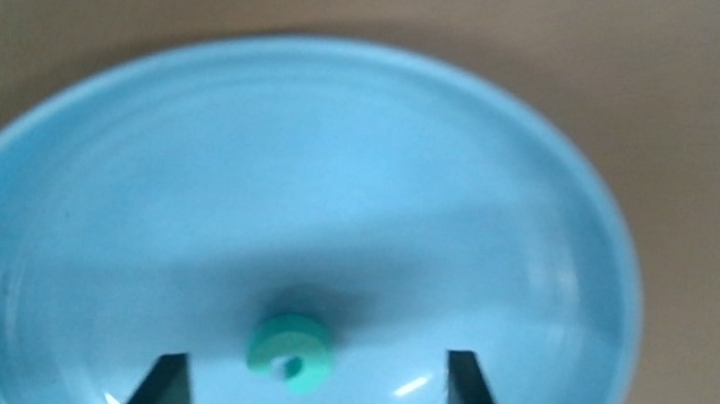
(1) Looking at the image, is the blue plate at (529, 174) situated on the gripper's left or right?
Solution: Right.
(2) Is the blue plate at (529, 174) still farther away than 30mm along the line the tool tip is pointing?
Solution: No.
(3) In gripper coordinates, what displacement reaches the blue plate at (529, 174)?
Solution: Right by 58mm, up by 54mm, forward by 12mm.
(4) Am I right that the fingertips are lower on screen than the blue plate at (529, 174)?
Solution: Yes.
